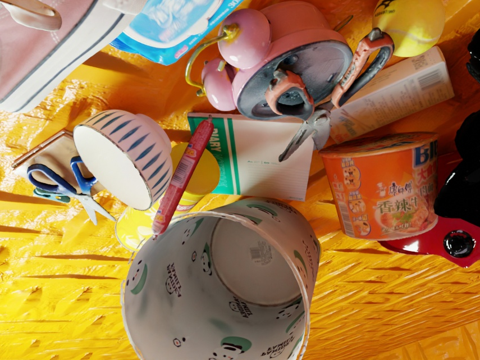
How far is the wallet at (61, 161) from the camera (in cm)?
63.7
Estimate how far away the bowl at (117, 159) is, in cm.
56.4
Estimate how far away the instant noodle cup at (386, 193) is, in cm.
65.2
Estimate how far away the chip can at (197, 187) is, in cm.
69.0
